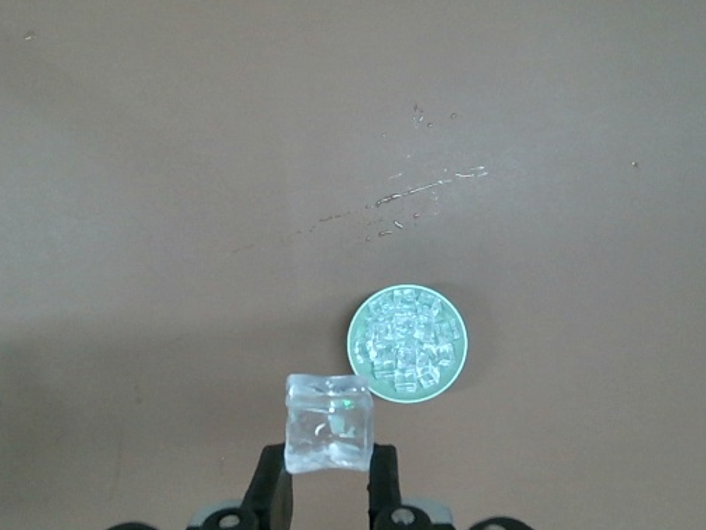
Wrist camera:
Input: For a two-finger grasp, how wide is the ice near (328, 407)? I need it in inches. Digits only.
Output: 1.1
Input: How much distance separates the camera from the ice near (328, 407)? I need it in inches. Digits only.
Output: 6.8
